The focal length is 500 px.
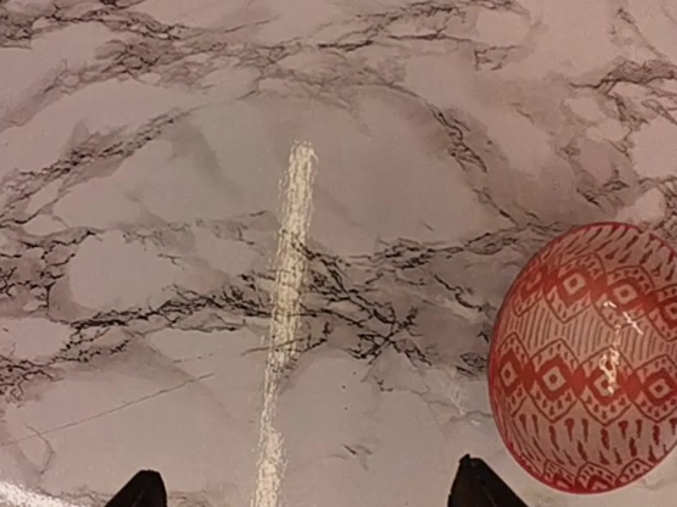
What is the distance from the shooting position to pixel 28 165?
25.1 centimetres

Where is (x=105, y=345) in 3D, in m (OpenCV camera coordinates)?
(-0.122, 0.049, 0.239)

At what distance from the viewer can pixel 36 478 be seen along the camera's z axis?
0.228 m

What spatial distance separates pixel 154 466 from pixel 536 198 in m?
0.247

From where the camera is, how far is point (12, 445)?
0.230 m

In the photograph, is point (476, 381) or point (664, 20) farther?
point (664, 20)

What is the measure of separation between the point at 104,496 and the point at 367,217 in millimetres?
209

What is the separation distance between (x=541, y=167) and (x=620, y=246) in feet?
0.227

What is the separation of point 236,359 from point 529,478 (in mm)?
168

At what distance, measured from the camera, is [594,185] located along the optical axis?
253 millimetres

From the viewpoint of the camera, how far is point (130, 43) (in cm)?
26.1

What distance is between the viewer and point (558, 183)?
0.253 meters

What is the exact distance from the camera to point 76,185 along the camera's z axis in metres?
0.250

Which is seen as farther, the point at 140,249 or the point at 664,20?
the point at 664,20

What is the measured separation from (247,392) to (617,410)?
0.620 feet

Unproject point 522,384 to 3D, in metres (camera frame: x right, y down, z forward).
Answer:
(0.090, 0.064, 0.226)

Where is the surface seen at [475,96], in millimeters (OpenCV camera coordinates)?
(76, -86, 258)

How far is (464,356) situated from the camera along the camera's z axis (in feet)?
0.791

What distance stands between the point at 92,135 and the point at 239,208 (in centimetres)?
10.0

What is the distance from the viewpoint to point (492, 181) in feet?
0.828

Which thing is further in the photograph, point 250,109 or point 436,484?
point 250,109
